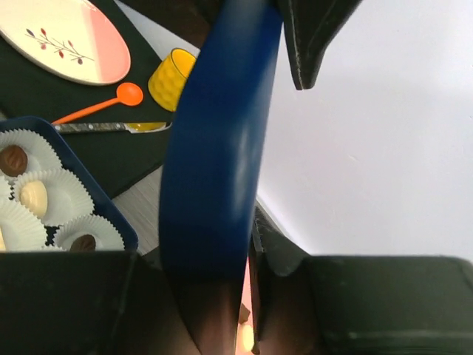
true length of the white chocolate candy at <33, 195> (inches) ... 1.3
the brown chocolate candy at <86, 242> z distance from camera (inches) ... 12.5
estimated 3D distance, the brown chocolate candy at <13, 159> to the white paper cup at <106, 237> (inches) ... 5.0
